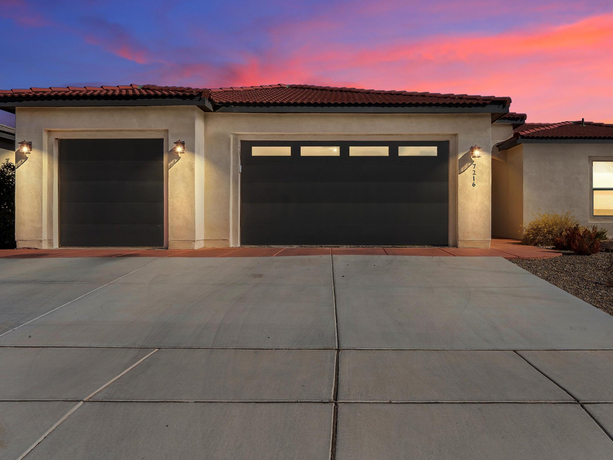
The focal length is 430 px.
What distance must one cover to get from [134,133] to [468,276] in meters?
8.55

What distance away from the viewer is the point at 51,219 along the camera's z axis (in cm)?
1117

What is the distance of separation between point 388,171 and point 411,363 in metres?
7.41

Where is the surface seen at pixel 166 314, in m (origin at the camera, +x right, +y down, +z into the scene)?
(-1.72, 1.05, 5.60)

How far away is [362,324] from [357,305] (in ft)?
2.07

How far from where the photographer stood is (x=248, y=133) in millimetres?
11035

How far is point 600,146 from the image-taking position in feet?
41.4

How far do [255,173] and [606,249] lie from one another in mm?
8484

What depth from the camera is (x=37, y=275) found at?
7.67 m

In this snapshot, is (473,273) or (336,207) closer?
(473,273)

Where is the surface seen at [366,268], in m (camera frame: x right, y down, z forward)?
(1.07, 0.69, 7.61)

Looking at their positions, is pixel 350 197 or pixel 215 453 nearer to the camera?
pixel 215 453

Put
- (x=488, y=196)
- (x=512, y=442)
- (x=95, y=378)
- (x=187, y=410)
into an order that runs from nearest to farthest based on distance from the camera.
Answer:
(x=512, y=442) < (x=187, y=410) < (x=95, y=378) < (x=488, y=196)

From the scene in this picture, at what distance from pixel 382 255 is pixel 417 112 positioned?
399 centimetres

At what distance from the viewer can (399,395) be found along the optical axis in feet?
11.1

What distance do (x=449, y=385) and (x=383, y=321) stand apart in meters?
1.66

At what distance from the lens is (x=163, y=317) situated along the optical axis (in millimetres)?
5521

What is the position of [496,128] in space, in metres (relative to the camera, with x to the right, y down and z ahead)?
(6.73, -3.59, 14.66)

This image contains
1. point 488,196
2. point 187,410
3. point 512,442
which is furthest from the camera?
point 488,196

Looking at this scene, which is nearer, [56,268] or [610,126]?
[56,268]

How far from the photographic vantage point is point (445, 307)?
18.2 feet

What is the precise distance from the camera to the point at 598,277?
6.73 meters

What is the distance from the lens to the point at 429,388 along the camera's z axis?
3.48 meters
